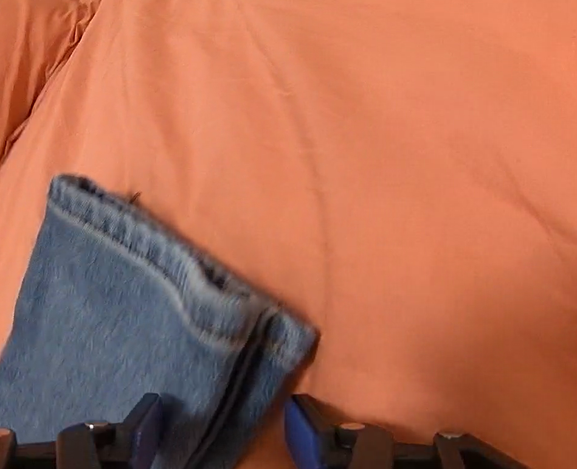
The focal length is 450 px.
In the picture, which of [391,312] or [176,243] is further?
[176,243]

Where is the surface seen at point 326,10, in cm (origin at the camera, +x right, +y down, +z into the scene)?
(2.1, -10.8, 19.9)

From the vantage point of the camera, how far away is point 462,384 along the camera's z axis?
0.113 meters

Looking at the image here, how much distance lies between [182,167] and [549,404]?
184 millimetres

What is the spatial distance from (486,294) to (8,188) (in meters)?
0.456

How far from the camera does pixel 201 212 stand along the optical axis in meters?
0.195

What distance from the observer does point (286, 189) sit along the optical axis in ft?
0.568

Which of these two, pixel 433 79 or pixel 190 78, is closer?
pixel 433 79

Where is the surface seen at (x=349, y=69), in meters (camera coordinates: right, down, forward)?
(0.027, -0.070, 0.181)

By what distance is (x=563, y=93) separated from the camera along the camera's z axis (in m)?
0.124

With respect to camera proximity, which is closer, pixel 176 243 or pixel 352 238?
pixel 352 238

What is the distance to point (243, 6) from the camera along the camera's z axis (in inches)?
9.54

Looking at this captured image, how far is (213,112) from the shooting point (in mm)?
217

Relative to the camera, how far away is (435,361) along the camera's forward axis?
12.0cm

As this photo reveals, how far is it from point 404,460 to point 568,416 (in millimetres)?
49

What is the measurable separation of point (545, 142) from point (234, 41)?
0.171 meters

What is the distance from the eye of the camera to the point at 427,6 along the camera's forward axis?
166mm

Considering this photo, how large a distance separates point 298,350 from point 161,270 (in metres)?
0.070

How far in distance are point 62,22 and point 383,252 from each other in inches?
22.21

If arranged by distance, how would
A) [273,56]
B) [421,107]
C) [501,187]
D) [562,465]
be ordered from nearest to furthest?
[562,465], [501,187], [421,107], [273,56]

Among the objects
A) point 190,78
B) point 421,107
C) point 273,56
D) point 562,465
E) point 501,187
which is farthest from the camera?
point 190,78

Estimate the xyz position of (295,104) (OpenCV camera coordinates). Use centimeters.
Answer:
(0.4, -5.6, 19.0)

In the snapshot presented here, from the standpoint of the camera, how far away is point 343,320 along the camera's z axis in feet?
0.461
